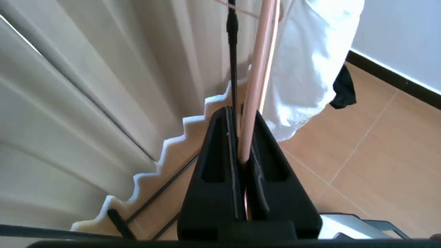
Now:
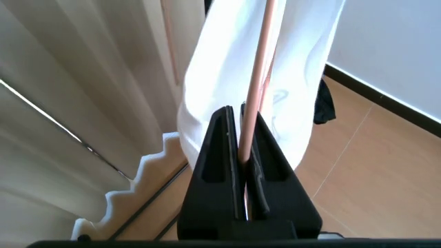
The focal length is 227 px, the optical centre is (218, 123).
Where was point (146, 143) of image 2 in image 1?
[168, 128]
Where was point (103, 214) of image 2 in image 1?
[130, 194]
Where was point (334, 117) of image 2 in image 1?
[354, 102]
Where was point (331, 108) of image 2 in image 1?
[351, 92]
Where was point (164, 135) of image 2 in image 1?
[184, 119]
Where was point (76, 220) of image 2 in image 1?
[107, 197]
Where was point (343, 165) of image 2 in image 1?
[363, 151]
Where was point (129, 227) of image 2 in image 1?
[154, 205]
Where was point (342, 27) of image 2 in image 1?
[366, 10]
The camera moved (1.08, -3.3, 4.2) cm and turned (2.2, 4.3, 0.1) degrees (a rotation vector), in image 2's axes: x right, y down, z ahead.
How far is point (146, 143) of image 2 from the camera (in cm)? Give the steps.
Same point in image 1: (168, 128)
Lens distortion: small
Without the rotation = (168, 128) rotated by (-2.2, -4.3, -0.1) degrees = (150, 137)
Parallax in y = 137 - 143 = -6 px, too small to triangulate
Depth ≈ 115.4 cm
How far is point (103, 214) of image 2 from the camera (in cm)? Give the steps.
Same point in image 1: (130, 194)
Lens distortion: small
Without the rotation = (130, 194) rotated by (-2.2, -4.3, -0.1) degrees = (109, 206)
Parallax in y = 206 - 214 = -8 px, too small to triangulate
Depth ≈ 114.1 cm
